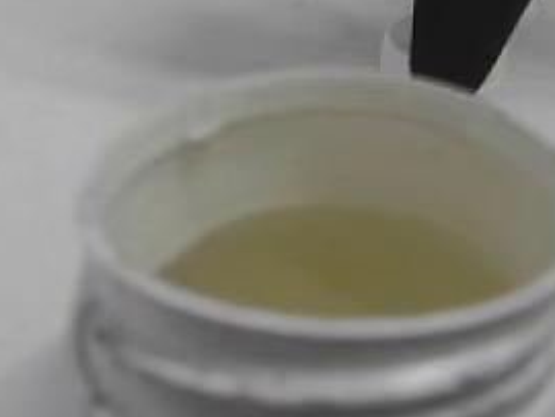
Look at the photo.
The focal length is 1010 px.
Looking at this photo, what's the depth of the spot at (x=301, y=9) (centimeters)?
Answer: Along the camera's viewing axis, the spot at (x=301, y=9) is 36.2 cm out.
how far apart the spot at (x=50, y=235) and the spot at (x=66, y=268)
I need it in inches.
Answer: Measured point to point, the spot at (x=50, y=235) and the spot at (x=66, y=268) are 0.6 in apart.
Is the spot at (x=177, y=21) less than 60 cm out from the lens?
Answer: Yes.
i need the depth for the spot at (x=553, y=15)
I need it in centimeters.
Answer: Looking through the camera, the spot at (x=553, y=15) is about 36.2 cm away.
